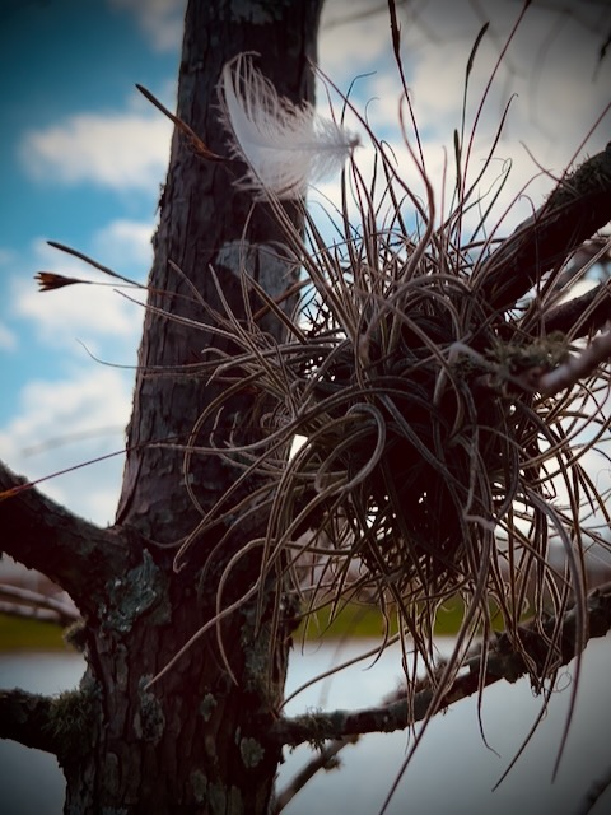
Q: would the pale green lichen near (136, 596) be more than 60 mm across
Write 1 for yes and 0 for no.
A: 0
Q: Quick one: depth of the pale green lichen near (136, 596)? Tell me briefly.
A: Somewhere near 427 mm.
